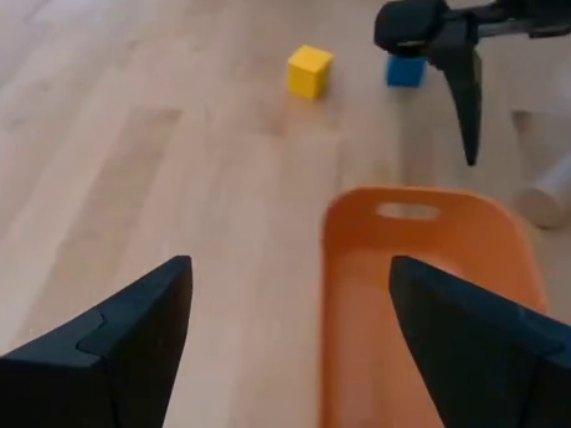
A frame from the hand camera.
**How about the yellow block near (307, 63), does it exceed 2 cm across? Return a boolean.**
True

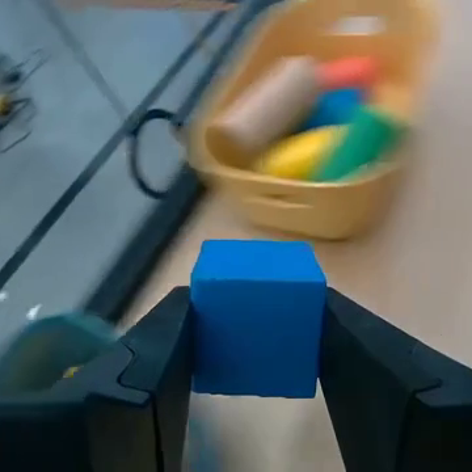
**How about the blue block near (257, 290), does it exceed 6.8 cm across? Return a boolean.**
False

